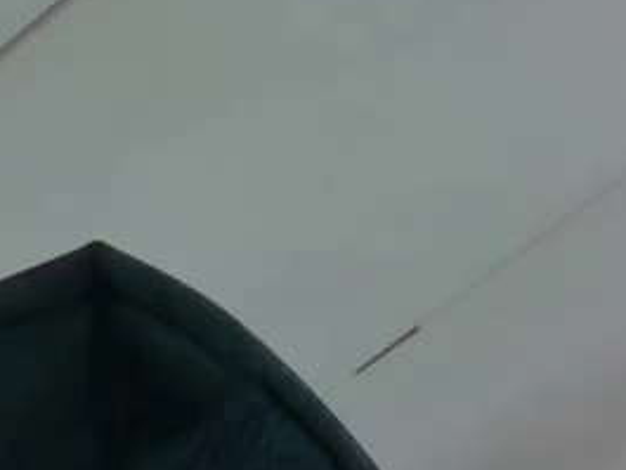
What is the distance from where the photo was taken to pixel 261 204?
1.975ft

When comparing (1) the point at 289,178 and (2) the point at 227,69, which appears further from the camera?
(1) the point at 289,178

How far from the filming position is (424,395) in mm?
849

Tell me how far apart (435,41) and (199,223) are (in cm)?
12.1

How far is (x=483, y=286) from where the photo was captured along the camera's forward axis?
771 mm

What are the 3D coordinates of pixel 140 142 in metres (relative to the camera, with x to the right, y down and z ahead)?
(-0.064, -0.034, 0.528)

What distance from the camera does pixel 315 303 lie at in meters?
0.694

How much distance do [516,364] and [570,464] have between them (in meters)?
0.228

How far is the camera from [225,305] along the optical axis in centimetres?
65.3

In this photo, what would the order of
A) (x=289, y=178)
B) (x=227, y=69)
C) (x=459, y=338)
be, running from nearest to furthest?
1. (x=227, y=69)
2. (x=289, y=178)
3. (x=459, y=338)

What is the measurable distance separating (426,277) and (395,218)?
0.230ft

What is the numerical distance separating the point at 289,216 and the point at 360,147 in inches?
1.73

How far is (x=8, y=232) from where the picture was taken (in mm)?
532

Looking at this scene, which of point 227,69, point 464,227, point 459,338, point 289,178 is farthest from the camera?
point 459,338

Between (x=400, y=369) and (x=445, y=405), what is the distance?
0.084 m

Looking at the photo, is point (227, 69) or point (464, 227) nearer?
point (227, 69)

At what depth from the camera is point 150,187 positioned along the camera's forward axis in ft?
1.813

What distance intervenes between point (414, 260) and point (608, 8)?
6.35 inches

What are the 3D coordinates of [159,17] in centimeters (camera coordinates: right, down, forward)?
(-5.1, -7.3, 47.9)

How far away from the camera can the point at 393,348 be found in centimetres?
77.9

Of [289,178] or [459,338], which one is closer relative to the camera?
[289,178]

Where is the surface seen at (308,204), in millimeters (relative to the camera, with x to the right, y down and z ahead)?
(-2, -13, 621)

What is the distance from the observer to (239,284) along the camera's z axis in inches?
25.39
